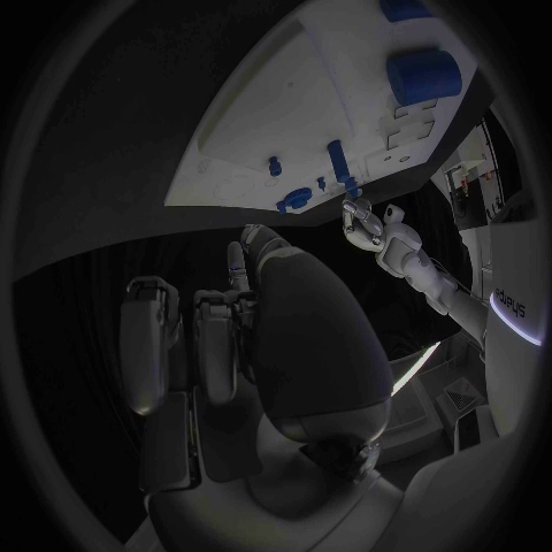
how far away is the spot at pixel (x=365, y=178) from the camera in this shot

Roughly 28.3 cm.

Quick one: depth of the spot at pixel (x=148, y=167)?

Roughly 10.4 cm.

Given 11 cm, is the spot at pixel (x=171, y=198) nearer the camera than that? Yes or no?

No.

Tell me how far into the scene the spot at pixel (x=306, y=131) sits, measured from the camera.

Roughly 11.5 cm.

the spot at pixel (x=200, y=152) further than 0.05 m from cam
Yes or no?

Yes.

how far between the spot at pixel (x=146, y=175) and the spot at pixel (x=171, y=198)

Roughly 4.8 cm.

